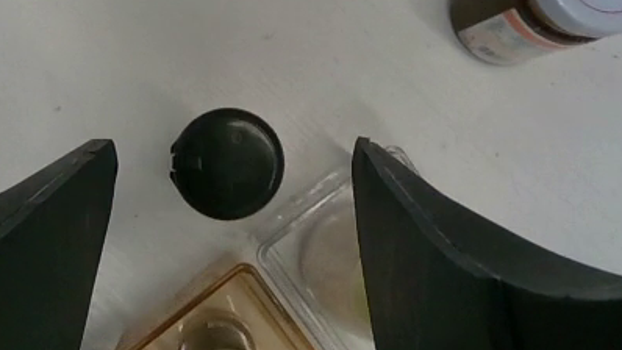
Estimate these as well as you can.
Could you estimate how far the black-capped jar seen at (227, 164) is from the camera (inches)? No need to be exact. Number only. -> 9
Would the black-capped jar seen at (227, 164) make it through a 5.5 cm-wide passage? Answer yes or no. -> yes
